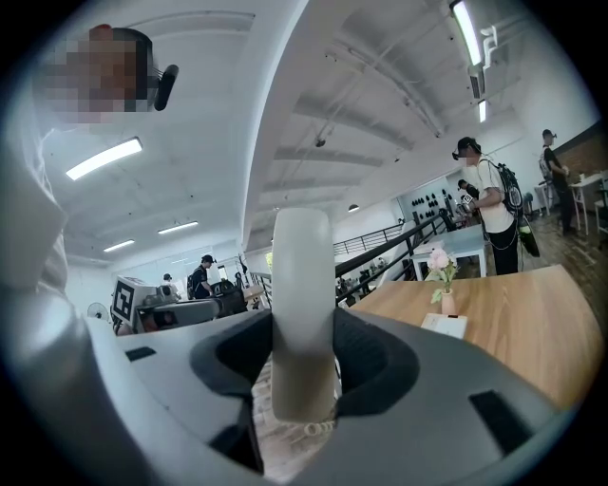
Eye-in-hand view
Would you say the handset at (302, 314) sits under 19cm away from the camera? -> yes
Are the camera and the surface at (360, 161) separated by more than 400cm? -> yes
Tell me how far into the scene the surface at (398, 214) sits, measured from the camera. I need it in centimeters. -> Roughly 605.9cm.
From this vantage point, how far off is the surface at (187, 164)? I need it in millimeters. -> The depth is 2428mm.
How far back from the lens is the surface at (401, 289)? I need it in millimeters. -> Estimated at 845mm.
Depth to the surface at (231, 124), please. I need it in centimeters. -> Looks like 202.8cm.
